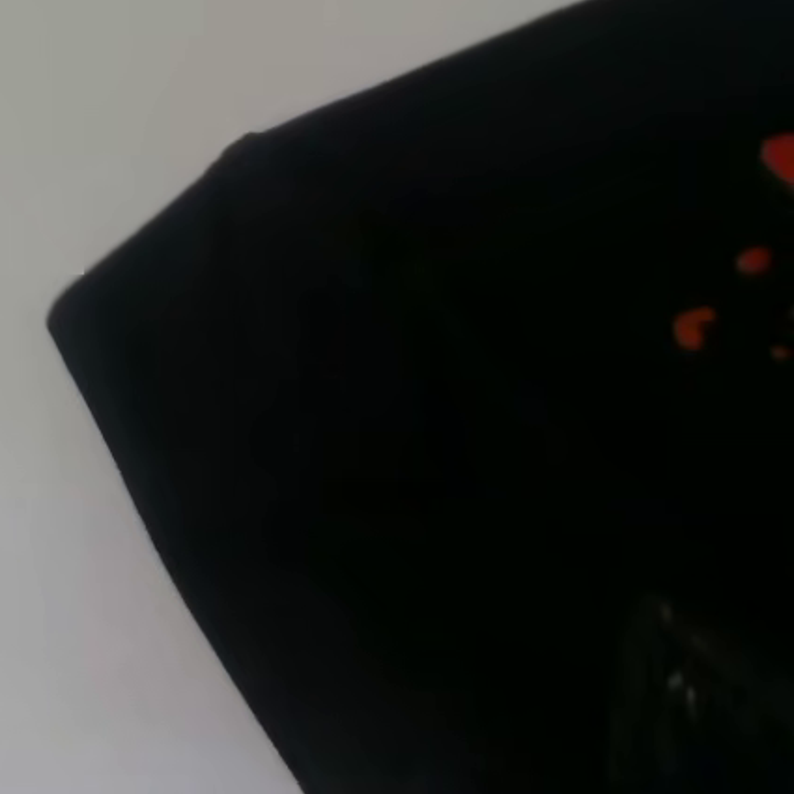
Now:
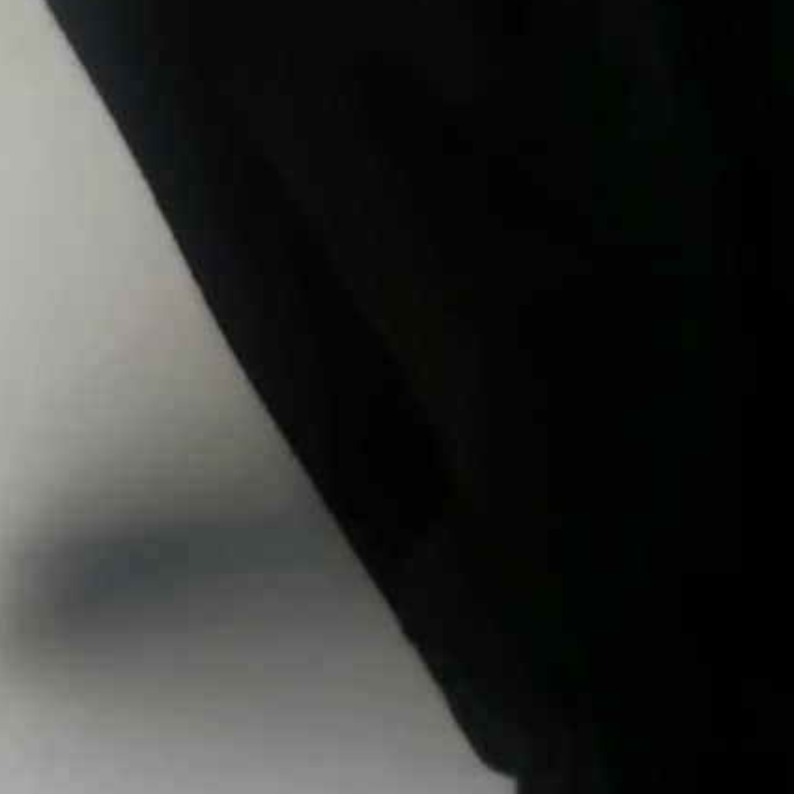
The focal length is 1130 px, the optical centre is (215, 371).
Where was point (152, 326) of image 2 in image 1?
[118, 558]
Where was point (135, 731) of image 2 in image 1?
out of view
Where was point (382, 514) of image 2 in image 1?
[279, 689]
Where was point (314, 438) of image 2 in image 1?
[230, 634]
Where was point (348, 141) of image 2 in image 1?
[241, 433]
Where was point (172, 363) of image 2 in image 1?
[132, 583]
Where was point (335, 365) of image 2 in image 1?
[241, 581]
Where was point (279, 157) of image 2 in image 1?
[197, 444]
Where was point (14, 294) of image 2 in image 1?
[27, 539]
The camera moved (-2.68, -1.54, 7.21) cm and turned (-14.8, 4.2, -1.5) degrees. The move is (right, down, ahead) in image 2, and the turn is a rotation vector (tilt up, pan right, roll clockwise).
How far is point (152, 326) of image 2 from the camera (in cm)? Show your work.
Match in image 1: (118, 558)
Lens distortion: small
With the camera's turn undone = (118, 558) rotated by (14.8, -4.2, 1.5) degrees = (34, 261)
Parallax in x = 34 − 152 = -118 px
Pixels from centre = 34 − 215 = -181 px
Depth = (focal length × move right − pixels from centre × move ahead) / parallax = (1130 × (-2.68) − (-181) × 7.21) / (-118) = (-3028.4 − (-1305.01)) / (-118) = -1723.39 / (-118) = 14.6 cm
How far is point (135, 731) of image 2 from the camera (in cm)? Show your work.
Match in image 1: out of view, so can't triangulate
Estimated depth ≈ 15.5 cm
